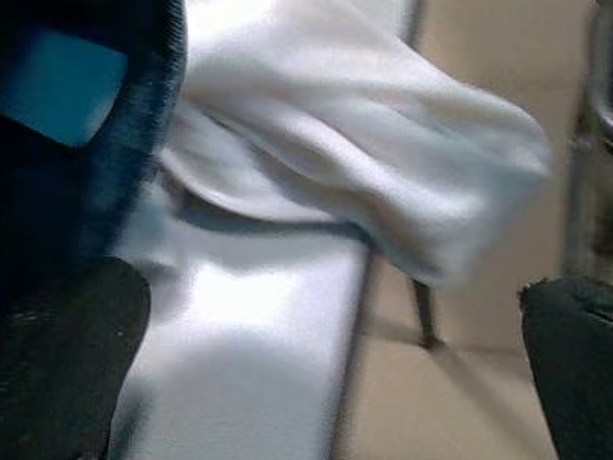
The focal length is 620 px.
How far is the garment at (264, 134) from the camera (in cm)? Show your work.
Physical size ≈ 6.2 cm
Edge pixels: (211, 203), (359, 14)
Apparent size = √((359 − 211)² + (203 − 14)²) = 240 px
Distance = focal length × physical size ÷ apparent size = 620 × 6.2 ÷ 240 = 16.0 cm
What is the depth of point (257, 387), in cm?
15.0
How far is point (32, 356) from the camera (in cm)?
6.6
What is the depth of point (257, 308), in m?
0.162
